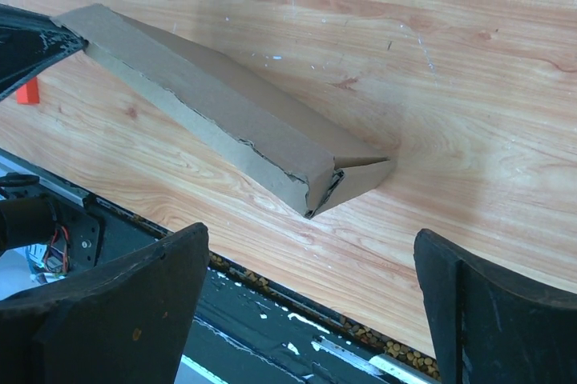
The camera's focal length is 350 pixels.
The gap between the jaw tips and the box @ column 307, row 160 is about 34mm.
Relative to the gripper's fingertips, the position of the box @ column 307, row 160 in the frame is higher.
